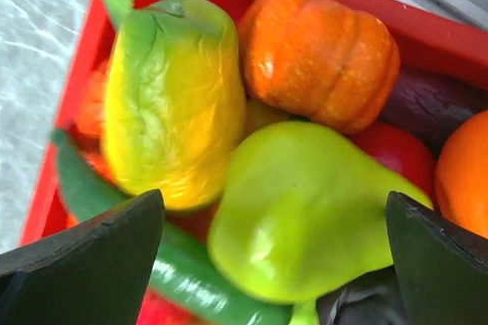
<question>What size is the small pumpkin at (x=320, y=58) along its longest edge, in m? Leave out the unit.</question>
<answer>0.075</answer>
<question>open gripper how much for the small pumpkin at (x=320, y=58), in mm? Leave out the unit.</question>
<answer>50</answer>
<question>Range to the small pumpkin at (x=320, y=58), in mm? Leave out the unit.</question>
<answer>162</answer>
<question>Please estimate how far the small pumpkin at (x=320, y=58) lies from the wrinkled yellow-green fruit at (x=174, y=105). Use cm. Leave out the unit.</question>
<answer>6.1</answer>
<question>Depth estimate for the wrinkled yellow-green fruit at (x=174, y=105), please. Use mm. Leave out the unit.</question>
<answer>153</answer>
